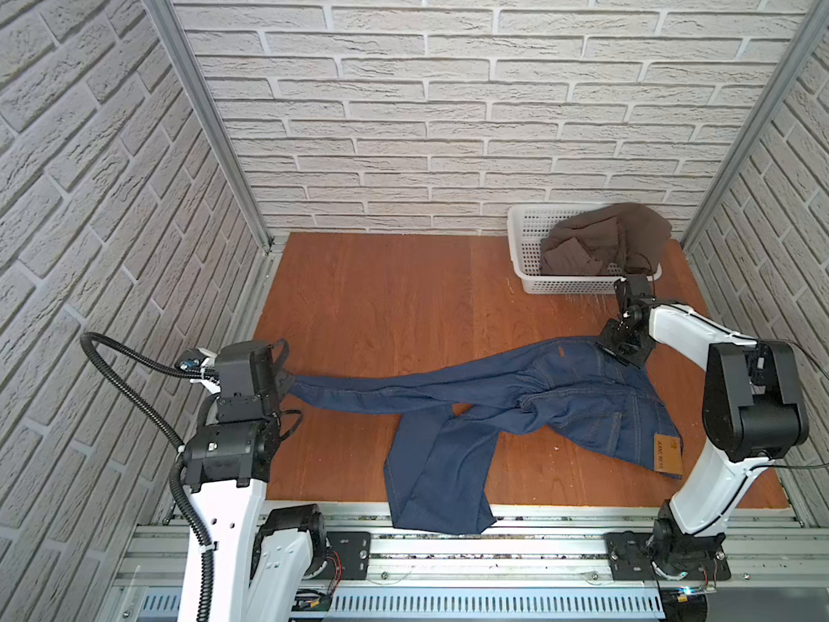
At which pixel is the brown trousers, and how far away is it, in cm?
(615, 238), 113.2 cm
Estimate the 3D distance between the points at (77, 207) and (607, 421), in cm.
94.9
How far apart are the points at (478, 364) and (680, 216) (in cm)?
71.6
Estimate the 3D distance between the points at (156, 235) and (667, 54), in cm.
105.5
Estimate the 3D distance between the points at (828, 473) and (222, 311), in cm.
129.6
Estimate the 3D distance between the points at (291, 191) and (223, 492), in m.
0.86
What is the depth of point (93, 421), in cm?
67.3
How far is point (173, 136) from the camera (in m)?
0.87
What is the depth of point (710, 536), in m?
0.65
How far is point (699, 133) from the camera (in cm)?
103.6
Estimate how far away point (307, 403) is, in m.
0.76
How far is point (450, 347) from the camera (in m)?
1.03
